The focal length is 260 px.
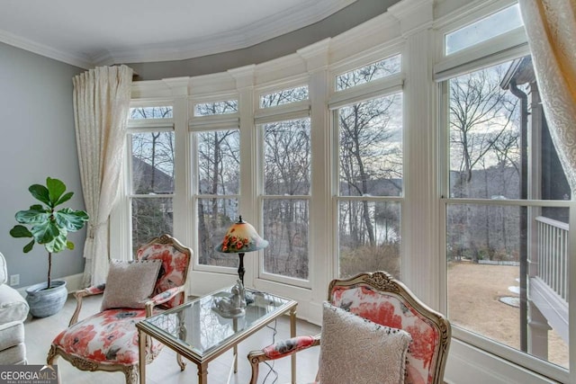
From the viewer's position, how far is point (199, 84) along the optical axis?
318 cm

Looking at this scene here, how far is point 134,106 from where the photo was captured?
3424 mm

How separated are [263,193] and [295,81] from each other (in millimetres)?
1226

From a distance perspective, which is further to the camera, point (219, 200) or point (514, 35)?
point (219, 200)

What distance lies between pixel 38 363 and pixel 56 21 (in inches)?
126

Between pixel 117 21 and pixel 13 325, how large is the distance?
285 cm

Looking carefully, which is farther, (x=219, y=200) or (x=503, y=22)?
(x=219, y=200)

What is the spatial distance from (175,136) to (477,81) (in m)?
3.08

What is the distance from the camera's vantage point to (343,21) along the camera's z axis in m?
2.34

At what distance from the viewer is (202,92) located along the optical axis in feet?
10.4

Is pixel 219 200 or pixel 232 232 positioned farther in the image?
pixel 219 200

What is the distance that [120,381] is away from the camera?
1829 millimetres

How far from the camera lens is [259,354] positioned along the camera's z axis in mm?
1271

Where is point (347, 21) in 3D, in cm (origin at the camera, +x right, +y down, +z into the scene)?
(52, -150, 231)

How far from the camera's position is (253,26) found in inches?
109

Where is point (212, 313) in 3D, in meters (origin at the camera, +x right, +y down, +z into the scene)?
(-0.48, 0.78, 1.70)

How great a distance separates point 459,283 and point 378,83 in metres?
1.60

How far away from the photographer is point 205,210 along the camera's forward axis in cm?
325

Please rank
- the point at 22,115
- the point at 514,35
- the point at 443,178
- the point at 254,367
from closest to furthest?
the point at 254,367 < the point at 514,35 < the point at 443,178 < the point at 22,115

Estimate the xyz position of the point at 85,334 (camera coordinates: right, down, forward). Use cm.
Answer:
(-122, 87, 160)

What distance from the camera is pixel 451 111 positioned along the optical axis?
6.03 ft

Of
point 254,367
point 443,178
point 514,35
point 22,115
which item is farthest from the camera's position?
point 22,115

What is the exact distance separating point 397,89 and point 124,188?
3434 mm
